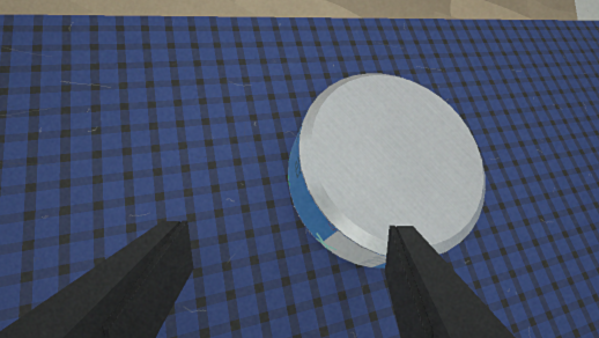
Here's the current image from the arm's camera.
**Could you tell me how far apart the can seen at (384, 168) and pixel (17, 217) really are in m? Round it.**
0.14

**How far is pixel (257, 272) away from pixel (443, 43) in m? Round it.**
0.19

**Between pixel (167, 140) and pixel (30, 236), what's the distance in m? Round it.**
0.06

